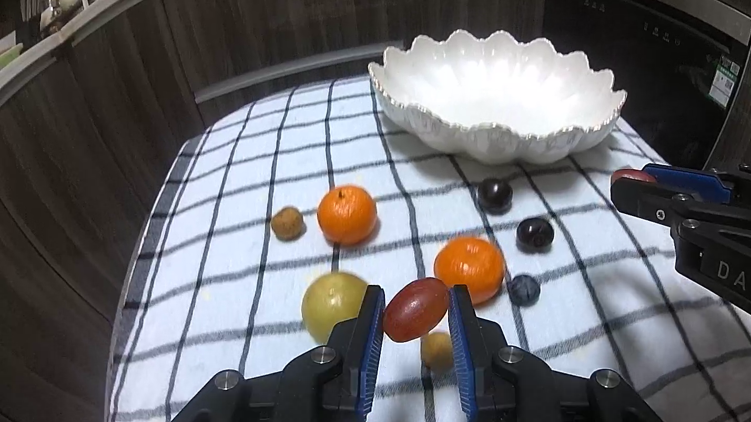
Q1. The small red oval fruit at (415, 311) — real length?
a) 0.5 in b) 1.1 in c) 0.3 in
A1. b)

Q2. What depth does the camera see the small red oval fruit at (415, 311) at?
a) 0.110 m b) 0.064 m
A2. a)

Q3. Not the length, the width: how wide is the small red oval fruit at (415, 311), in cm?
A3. 1.8 cm.

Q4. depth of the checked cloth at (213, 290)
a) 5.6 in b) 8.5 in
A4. b)

